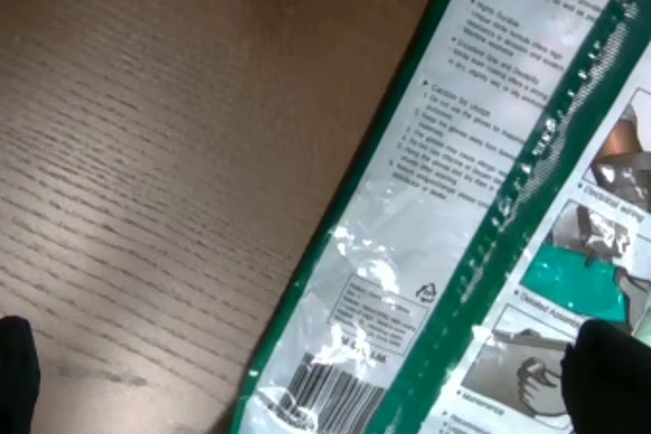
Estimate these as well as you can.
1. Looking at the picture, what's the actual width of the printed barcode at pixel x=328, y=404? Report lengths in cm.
About 3.5 centimeters, judging by the image.
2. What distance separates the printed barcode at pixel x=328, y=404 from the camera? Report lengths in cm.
About 25.1 centimeters from the camera.
